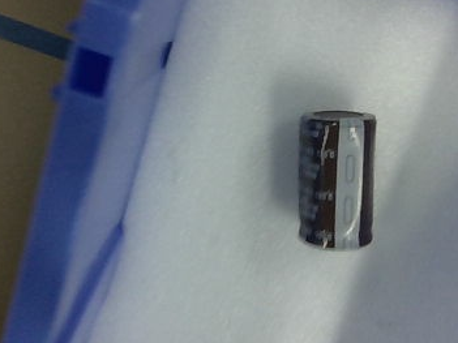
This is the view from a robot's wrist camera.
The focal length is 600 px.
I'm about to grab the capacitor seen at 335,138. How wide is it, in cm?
3.1 centimetres

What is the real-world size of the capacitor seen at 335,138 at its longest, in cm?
5.9 centimetres

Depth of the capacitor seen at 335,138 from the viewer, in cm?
24.9 centimetres

